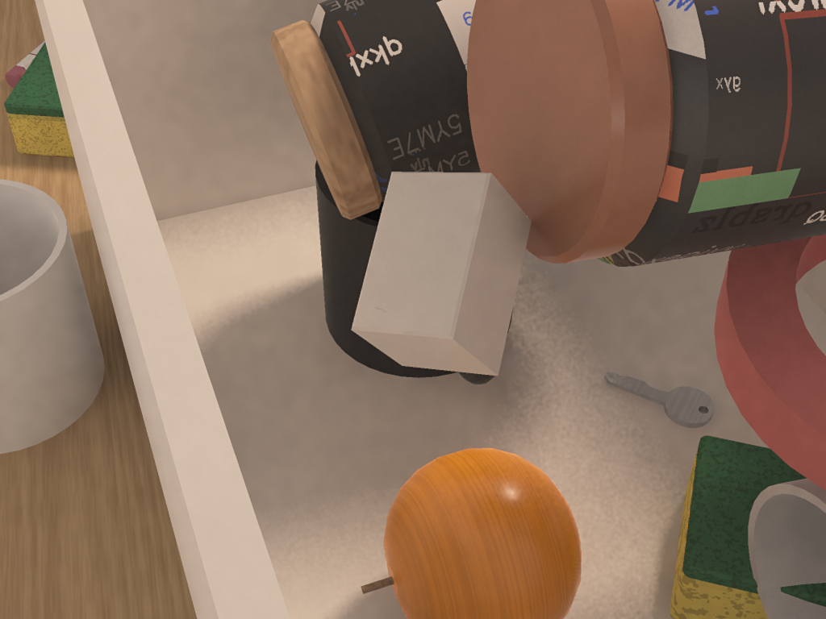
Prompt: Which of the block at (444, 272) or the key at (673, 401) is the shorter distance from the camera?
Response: block

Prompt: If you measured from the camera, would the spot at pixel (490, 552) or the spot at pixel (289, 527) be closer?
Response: spot at pixel (490, 552)

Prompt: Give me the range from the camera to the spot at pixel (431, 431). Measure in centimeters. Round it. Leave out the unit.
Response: 44

